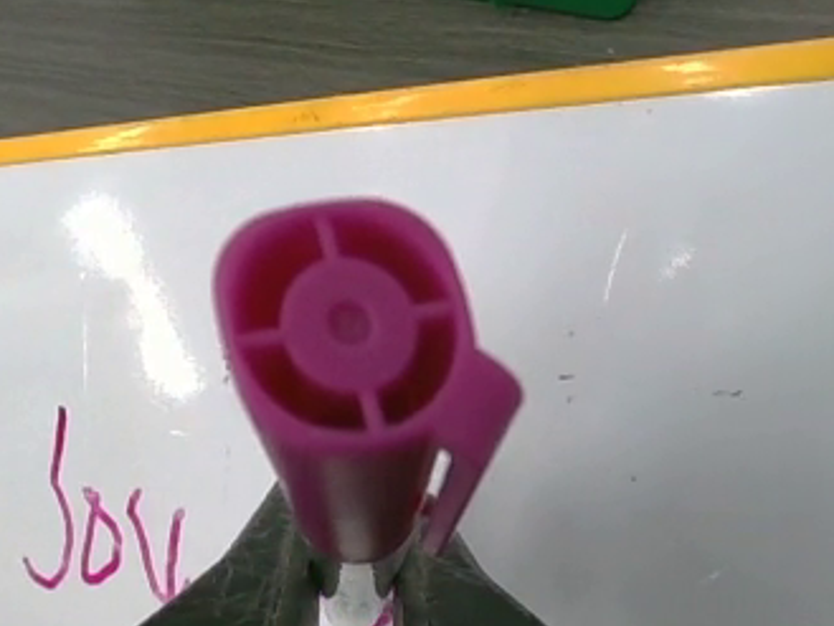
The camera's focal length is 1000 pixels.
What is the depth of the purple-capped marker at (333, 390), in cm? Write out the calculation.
Physical span ≈ 1.3 cm
Opposite edges: (256, 425), (473, 328)
Span in pixels = √((473 − 256)² + (425 − 328)²) = 238 px
Distance = focal length × physical span ÷ span in pixels = 1000 × 1.3 ÷ 238 = 5.5 cm
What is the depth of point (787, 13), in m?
0.351
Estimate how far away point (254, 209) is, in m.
0.190
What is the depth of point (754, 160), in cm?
14.3
